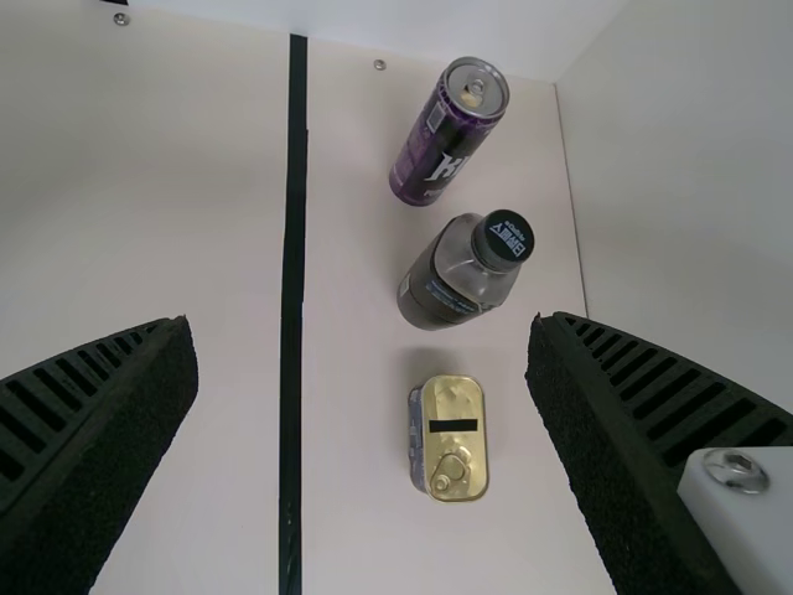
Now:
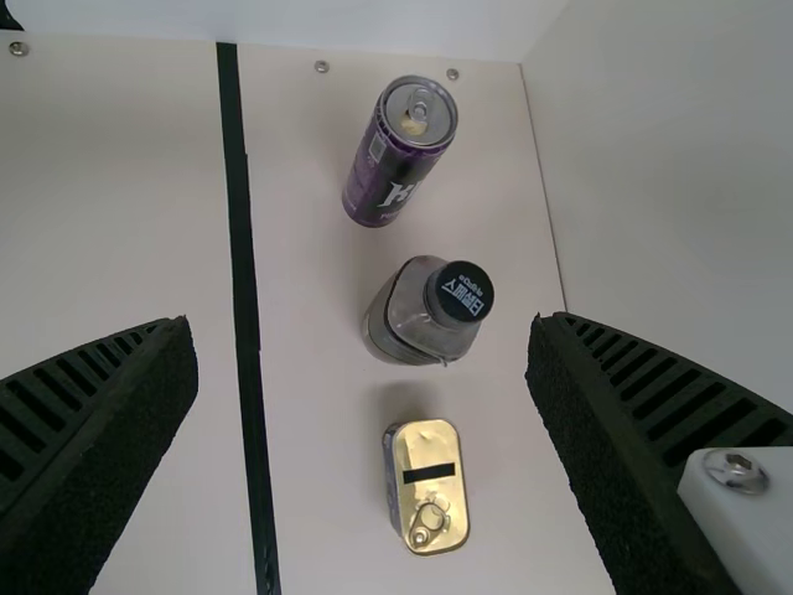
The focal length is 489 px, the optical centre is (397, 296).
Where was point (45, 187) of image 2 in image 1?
[129, 136]
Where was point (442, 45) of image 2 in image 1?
[488, 58]
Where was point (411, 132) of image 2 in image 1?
[469, 103]
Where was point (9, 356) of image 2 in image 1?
[79, 276]
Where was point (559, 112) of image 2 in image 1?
[590, 123]
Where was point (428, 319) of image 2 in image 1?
[473, 262]
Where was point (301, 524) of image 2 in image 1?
[326, 468]
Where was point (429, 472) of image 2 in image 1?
[453, 425]
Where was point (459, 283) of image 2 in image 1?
[504, 227]
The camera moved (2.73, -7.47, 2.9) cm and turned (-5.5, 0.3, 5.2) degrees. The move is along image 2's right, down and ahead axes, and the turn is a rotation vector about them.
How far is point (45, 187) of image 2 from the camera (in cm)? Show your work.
In image 1: (129, 136)
Lens distortion: small
Corrected for the turn = (129, 136) rotated by (5.5, -0.3, -5.2) degrees = (100, 108)
Disparity in y = 108 - 187 = -79 px
Pixels from centre = 108 - 296 = -188 px
Depth = (focal length * move down - pixels from centre * move ahead) / disparity = (489 * (-7.47) - (-188) * 2.9) / (-79) = (-3652.83 - (-545.2)) / (-79) = -3107.63 / (-79) = 39.3 cm
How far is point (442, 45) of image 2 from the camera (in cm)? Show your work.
In image 1: (488, 58)
Lens distortion: small
Corrected for the turn = (488, 58) rotated by (5.5, -0.3, -5.2) degrees = (465, -11)
Disparity in y = -11 - 45 = -56 px
Pixels from centre = -11 - 296 = -307 px
Depth = (focal length * move down - pixels from centre * move ahead) / disparity = (489 * (-7.47) - (-307) * 2.9) / (-56) = (-3652.83 - (-890.3)) / (-56) = -2762.53 / (-56) = 49.3 cm
